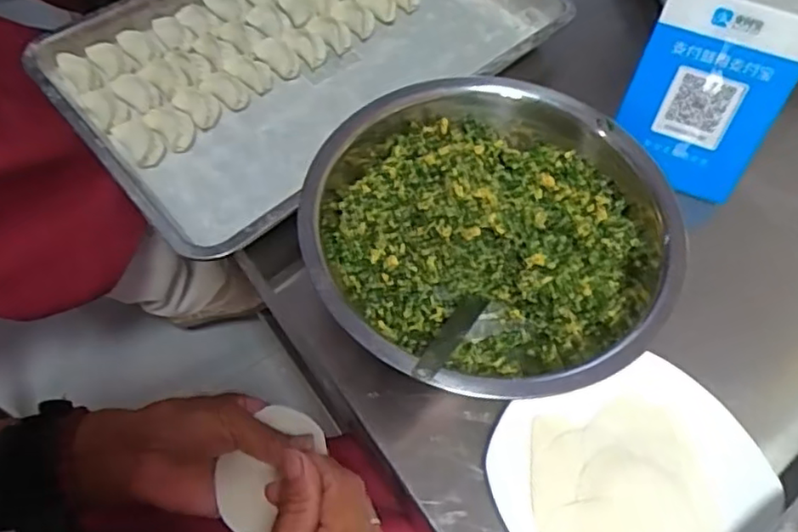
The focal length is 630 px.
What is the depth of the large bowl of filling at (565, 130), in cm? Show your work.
Edge pixels: (298, 239), (687, 239)
Physical span ≈ 31.3 cm
Span in pixels = 687 - 298 = 389 px
Depth = focal length * physical span / span in pixels = 630 * 31.3 / 389 = 50.7 cm
